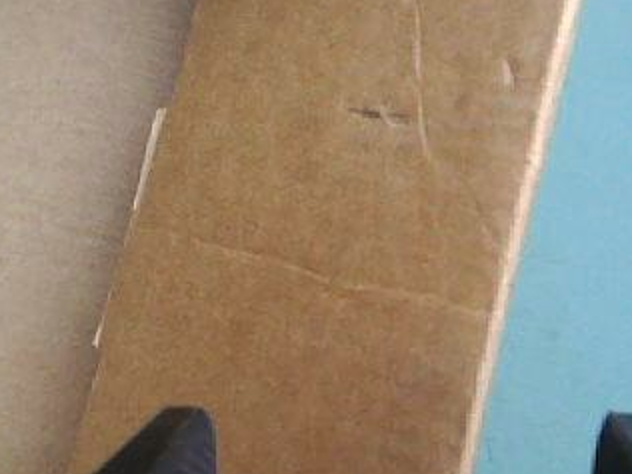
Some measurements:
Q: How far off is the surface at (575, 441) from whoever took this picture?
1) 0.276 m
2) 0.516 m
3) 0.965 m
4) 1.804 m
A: 1
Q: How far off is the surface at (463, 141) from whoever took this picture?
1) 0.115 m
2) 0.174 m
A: 2
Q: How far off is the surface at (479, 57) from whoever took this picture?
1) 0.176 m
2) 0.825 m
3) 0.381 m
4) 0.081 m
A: 1
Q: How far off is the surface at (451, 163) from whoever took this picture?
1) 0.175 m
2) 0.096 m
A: 1
